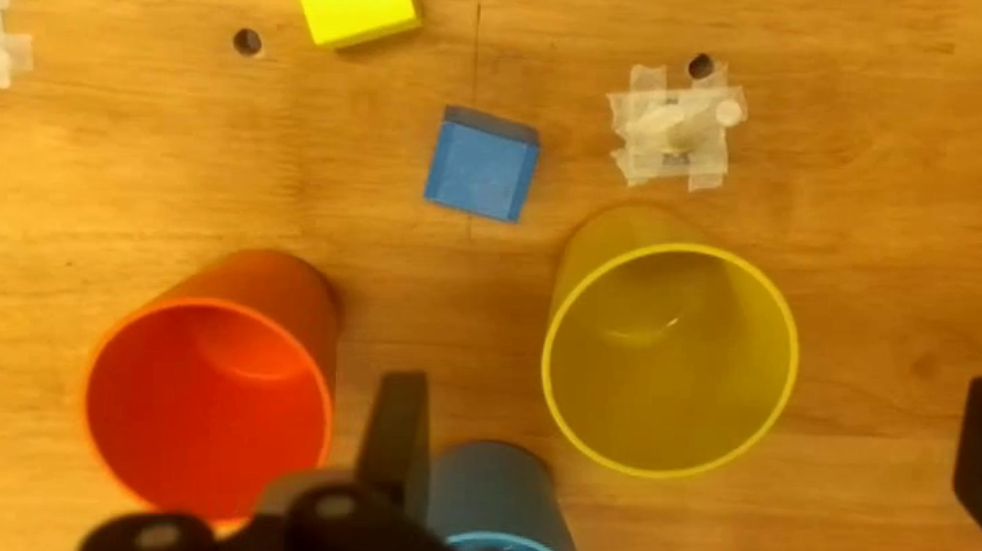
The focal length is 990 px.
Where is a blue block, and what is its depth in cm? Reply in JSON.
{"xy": [484, 163], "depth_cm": 33.7}
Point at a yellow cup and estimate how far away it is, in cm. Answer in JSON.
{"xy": [669, 362], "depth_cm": 37.1}
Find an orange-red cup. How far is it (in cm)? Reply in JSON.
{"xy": [207, 408], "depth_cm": 36.8}
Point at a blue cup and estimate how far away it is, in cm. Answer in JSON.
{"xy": [501, 494], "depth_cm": 35.5}
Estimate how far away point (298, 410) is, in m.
0.368
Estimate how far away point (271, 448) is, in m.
0.352
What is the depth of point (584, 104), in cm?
36.0
